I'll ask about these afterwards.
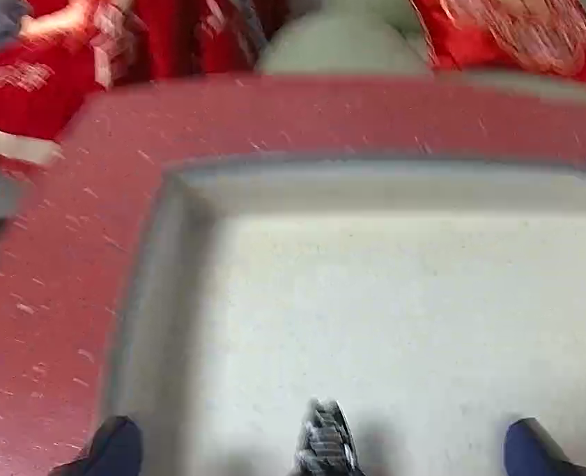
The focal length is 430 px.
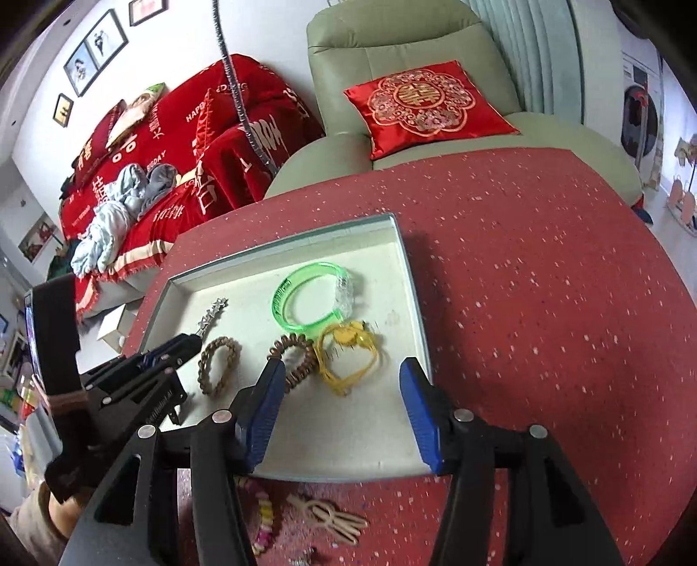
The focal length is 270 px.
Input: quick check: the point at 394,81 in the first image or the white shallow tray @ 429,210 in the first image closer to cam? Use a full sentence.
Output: Of the two, the point at 394,81 in the first image and the white shallow tray @ 429,210 in the first image, the one nearest the camera is the white shallow tray @ 429,210 in the first image.
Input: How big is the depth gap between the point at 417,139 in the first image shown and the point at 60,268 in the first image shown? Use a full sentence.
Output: Depth-wise, the point at 417,139 in the first image shown exceeds the point at 60,268 in the first image shown by 0.067 m.
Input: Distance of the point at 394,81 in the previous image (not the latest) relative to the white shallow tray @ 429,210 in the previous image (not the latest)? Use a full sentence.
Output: Taking depth into account, the white shallow tray @ 429,210 in the previous image (not the latest) and the point at 394,81 in the previous image (not the latest) are 0.177 m apart.
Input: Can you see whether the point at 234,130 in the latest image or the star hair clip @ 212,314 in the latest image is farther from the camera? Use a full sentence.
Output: Between the point at 234,130 in the latest image and the star hair clip @ 212,314 in the latest image, the greater distance from the camera belongs to the point at 234,130 in the latest image.
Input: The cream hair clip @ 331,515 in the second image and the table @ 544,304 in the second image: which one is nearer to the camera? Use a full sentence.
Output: Looking at the cream hair clip @ 331,515 in the second image and the table @ 544,304 in the second image, the camera sits closer to the cream hair clip.
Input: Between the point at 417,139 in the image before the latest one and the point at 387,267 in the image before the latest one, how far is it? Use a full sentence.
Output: The distance of the point at 387,267 in the image before the latest one from the point at 417,139 in the image before the latest one is about 0.123 m.
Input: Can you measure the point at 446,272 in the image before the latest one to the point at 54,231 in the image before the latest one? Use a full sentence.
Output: Between the point at 446,272 in the image before the latest one and the point at 54,231 in the image before the latest one, the distance is 0.218 m.
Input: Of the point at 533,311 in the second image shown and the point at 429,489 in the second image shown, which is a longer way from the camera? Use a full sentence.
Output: Of the point at 533,311 in the second image shown and the point at 429,489 in the second image shown, the camera is farther from the point at 533,311 in the second image shown.
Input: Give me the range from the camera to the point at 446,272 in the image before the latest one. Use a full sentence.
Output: Seen from the camera, the point at 446,272 in the image before the latest one lies at a depth of 0.187 m.
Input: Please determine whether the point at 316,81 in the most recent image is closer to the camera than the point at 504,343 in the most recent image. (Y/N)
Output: N
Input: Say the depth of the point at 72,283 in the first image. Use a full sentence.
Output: The scene depth at the point at 72,283 in the first image is 0.201 m.
